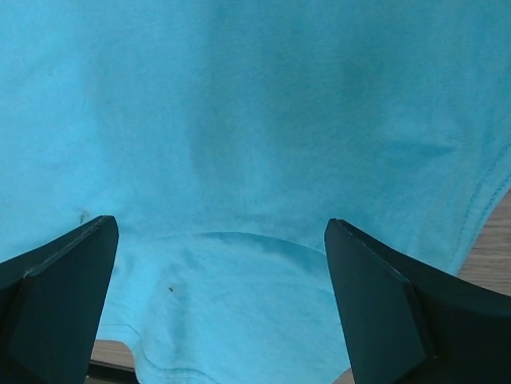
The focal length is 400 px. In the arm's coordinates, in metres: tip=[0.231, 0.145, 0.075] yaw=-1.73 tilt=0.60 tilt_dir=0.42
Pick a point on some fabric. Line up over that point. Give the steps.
Fabric: at (232, 92)
Spot straight below the gripper: (261, 174)
Offset right in the picture ≈ -0.016 m
Offset up in the picture ≈ 0.040 m
Picture right, in the arm's axes = (cos(yaw), sin(yaw)) = (cos(-1.73), sin(-1.73)) = (-0.159, -0.987)
Picture up, in the arm's axes = (-sin(yaw), cos(yaw)) = (0.987, -0.159)
Move = offset right × picture right + offset up × picture up = -0.016 × (-0.159, -0.987) + 0.040 × (0.987, -0.159) = (0.042, 0.009) m
Target = tip + move = (0.231, 0.145) + (0.042, 0.009) = (0.273, 0.154) m
Distance to move = √(0.042² + 0.009²) = 0.043 m
Lined up before moving (within 0.02 m)? 0.043 ≥ 0.02, so no
